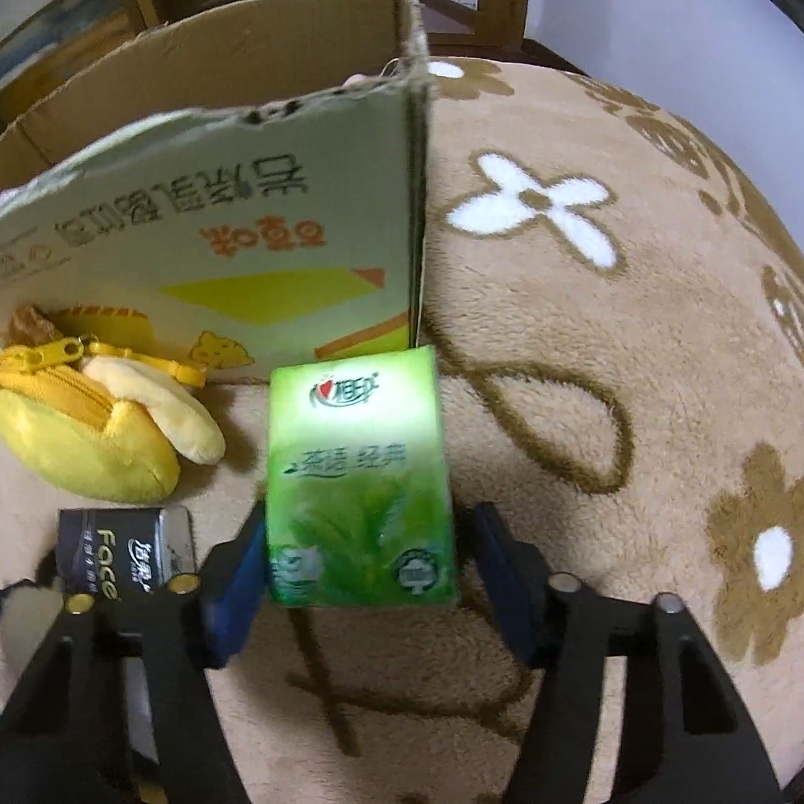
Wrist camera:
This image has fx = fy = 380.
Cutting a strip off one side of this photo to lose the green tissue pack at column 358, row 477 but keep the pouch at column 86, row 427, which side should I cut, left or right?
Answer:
right
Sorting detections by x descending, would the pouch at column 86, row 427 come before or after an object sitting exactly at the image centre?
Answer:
after
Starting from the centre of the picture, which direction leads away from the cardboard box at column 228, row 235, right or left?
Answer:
right
